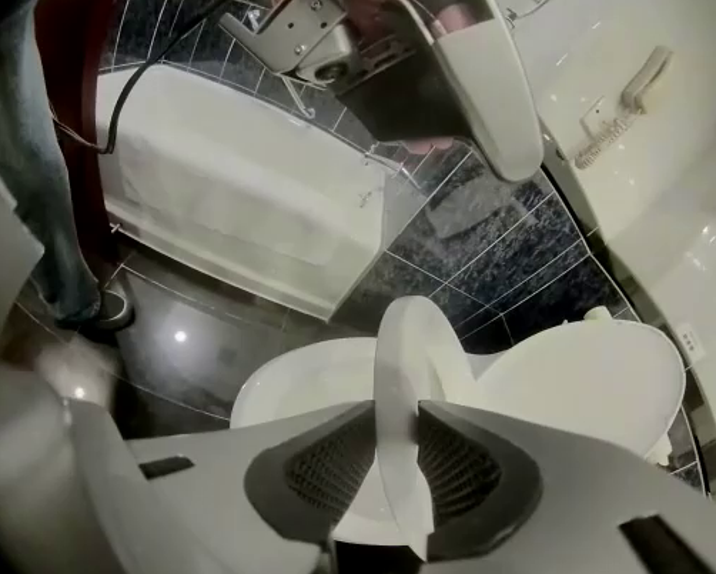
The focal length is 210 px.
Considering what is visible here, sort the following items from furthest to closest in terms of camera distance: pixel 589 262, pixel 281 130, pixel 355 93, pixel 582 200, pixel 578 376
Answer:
pixel 281 130
pixel 589 262
pixel 582 200
pixel 578 376
pixel 355 93

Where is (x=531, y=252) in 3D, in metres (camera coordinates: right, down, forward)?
(0.507, -0.106, 0.503)

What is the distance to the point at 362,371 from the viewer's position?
1.236ft

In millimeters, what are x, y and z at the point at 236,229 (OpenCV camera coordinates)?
(-356, -163, 587)

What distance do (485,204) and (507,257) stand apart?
0.680 feet

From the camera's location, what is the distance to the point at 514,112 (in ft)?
0.192

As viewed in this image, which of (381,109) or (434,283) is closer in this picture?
(381,109)

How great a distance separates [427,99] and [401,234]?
17.82 inches

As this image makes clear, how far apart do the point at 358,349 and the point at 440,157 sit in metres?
0.504

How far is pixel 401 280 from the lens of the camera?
2.140 ft

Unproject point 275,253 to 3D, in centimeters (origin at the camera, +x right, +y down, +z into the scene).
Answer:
(-25.1, -10.0, 64.6)

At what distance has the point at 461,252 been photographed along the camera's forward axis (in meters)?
0.542

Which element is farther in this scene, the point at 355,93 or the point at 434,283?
the point at 434,283

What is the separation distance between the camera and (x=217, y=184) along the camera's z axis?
49.3 cm

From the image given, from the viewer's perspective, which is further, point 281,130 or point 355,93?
point 281,130

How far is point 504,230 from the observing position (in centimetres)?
47.0

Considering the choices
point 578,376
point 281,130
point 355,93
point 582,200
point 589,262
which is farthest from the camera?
point 281,130

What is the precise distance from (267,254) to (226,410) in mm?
466

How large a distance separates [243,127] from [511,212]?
0.929m

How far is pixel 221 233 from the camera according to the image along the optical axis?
60.2 centimetres

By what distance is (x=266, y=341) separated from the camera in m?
0.700

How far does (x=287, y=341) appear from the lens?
73.8 cm

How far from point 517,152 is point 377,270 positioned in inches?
22.08
